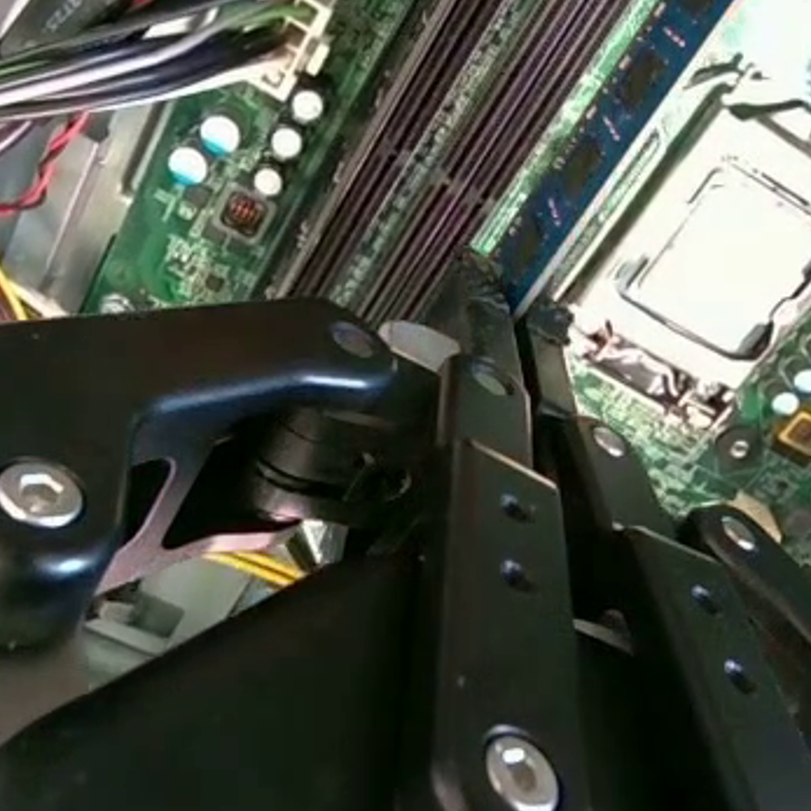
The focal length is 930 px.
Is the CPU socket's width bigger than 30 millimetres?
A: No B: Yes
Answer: B
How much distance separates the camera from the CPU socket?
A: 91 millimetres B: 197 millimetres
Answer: B
